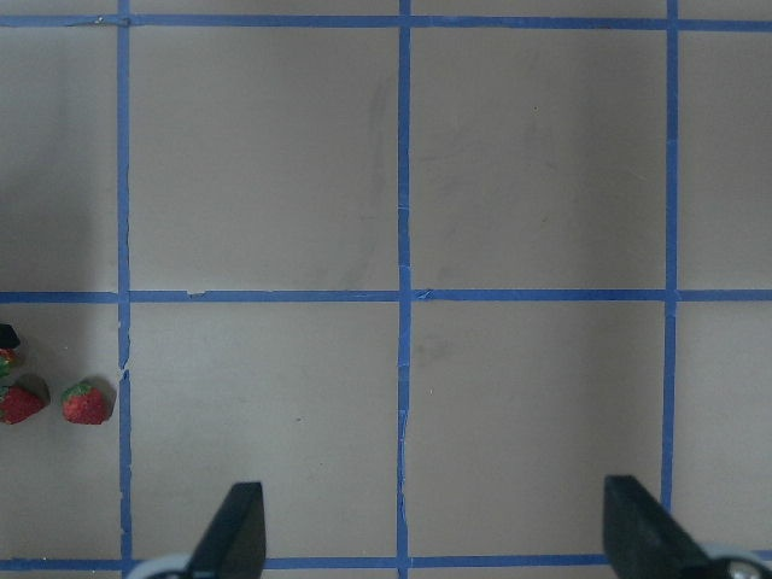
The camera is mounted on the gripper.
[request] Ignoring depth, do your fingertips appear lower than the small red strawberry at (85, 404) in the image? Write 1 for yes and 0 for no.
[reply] 1.
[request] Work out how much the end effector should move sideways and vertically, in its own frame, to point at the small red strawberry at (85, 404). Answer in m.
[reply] Left 0.267 m, down 0.068 m.
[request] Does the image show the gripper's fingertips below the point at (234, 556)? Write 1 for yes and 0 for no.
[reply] 0.
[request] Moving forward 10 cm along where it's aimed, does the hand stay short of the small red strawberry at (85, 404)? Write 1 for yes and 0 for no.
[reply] 1
